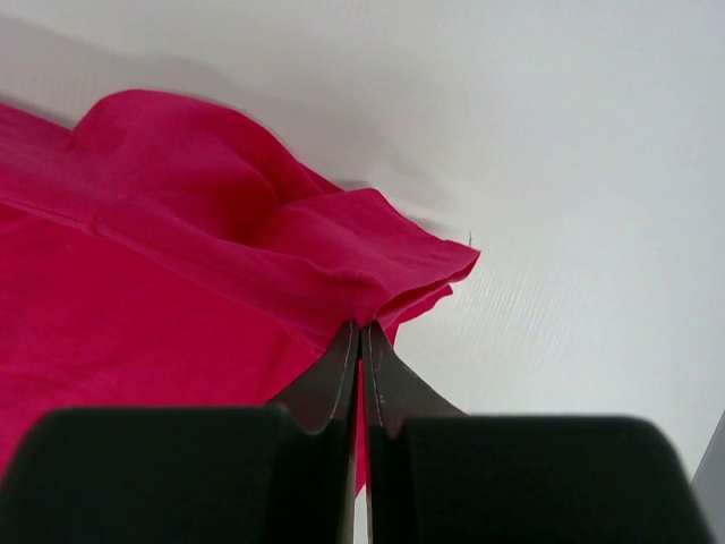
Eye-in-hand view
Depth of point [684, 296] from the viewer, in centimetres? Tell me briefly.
From the viewpoint of this photo, point [684, 296] is 37.4 centimetres away.
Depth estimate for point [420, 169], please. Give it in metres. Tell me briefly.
The z-distance from the camera to point [420, 169] is 0.322 metres.
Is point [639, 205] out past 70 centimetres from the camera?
No
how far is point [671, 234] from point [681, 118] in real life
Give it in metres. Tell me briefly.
The distance from point [681, 118] to point [671, 234] is 0.090 metres.
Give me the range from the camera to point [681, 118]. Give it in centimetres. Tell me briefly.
Point [681, 118] lies at roughly 34.1 centimetres from the camera.
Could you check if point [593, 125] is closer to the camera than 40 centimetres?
Yes
